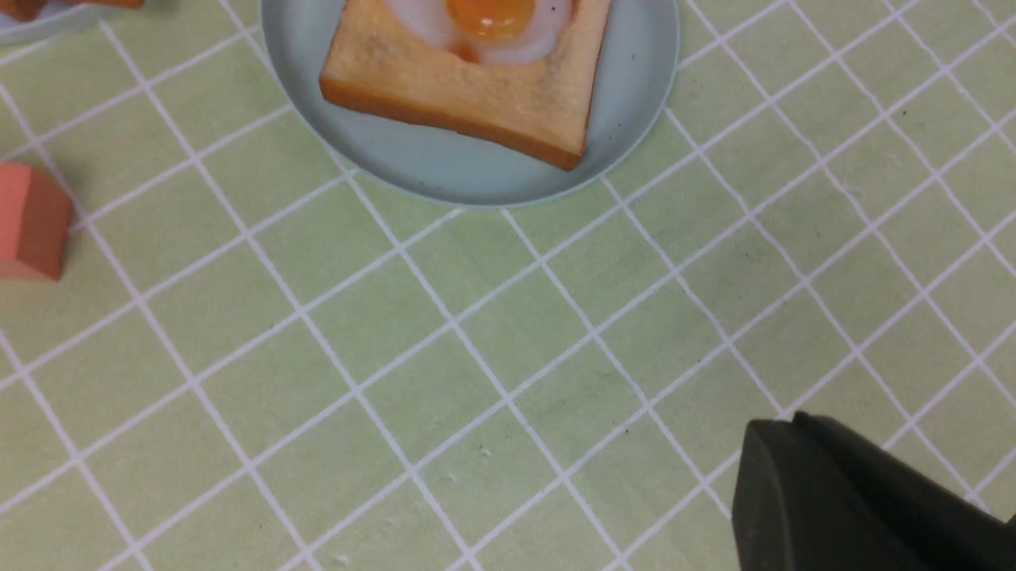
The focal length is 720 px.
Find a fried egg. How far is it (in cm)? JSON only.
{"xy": [509, 28], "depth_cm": 31.3}
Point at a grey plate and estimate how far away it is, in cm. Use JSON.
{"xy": [456, 169], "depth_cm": 32.7}
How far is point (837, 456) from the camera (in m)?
0.103
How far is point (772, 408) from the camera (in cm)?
32.5
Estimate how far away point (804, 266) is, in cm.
34.8
